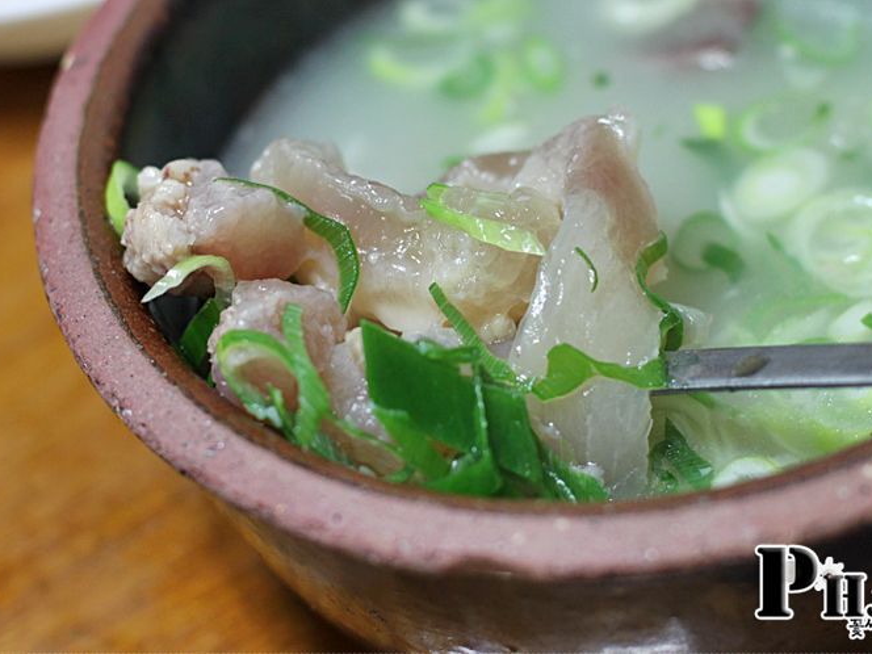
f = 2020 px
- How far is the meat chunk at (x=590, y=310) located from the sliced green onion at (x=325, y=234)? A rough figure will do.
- 0.04 m.
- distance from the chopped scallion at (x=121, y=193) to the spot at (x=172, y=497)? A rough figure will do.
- 0.07 m.
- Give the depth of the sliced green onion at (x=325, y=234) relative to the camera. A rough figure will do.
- 0.29 m.
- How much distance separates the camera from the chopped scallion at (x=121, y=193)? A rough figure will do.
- 0.31 m.
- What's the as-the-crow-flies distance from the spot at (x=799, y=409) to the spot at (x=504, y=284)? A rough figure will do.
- 0.05 m.
